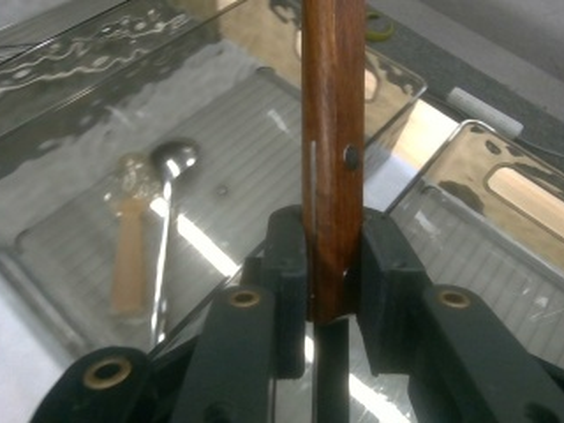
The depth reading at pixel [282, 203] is 29.2cm.
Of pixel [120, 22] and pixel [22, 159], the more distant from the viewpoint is pixel [120, 22].
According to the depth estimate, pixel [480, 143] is 25.5cm from the camera.
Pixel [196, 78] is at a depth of 31.4cm.
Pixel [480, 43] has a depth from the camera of 152.0cm.
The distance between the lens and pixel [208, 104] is 33.5cm.
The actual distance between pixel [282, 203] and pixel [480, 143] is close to 14.4cm.
